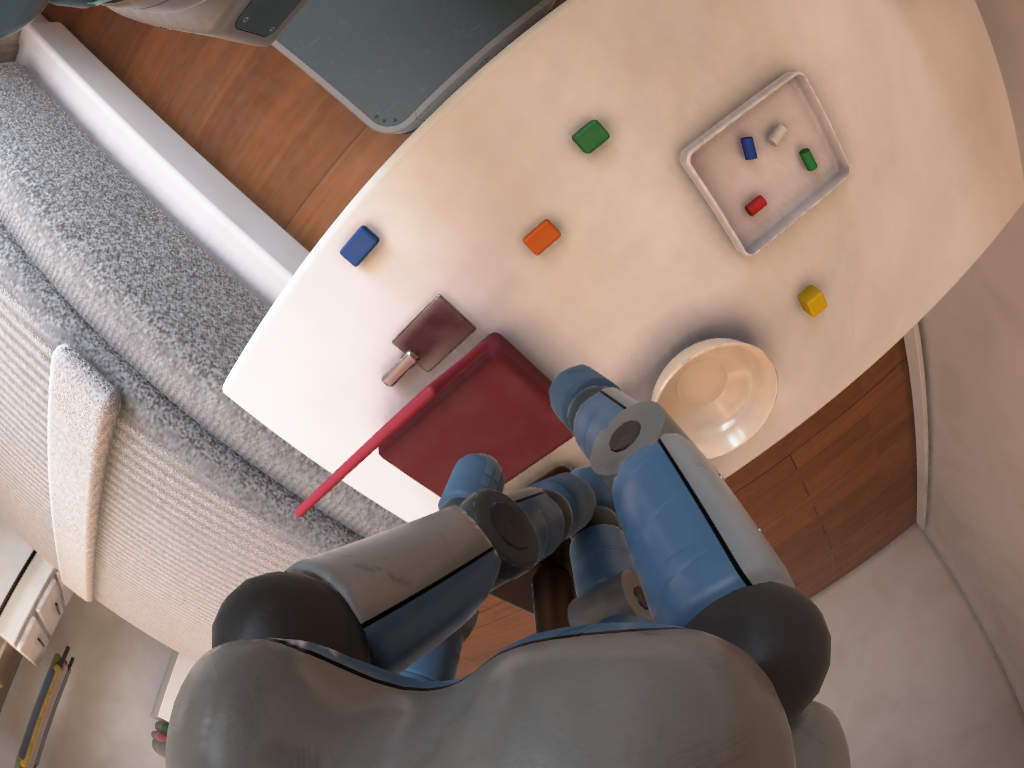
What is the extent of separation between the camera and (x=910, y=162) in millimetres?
304

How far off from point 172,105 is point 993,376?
269.1cm

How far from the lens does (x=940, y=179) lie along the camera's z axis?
308mm

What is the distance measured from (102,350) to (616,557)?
897 mm

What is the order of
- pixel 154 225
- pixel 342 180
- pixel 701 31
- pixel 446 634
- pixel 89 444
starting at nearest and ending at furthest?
pixel 446 634 < pixel 701 31 < pixel 89 444 < pixel 154 225 < pixel 342 180

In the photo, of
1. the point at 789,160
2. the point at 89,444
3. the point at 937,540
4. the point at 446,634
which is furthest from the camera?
the point at 937,540

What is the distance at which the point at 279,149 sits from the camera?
946mm

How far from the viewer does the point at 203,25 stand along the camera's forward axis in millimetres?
142

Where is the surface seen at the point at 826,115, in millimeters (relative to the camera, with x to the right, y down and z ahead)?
(294, -251, 275)

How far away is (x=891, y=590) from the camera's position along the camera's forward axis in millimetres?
2043

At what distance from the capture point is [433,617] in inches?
2.37

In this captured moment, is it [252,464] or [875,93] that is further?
[252,464]

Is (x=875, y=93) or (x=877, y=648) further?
(x=877, y=648)

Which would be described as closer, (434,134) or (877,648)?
(434,134)

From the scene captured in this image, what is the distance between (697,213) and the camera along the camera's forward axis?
14.04 inches

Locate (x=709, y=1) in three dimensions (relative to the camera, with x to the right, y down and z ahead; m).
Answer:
(0.171, -0.332, 0.245)

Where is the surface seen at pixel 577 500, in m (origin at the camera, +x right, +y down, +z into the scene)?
(0.020, 0.036, 0.130)

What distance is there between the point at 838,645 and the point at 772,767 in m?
3.656

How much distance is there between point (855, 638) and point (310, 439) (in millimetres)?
3590

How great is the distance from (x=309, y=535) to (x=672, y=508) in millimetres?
844

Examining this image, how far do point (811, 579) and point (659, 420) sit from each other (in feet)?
11.050

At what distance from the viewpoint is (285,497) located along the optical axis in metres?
0.738

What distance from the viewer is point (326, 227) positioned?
3.545 ft
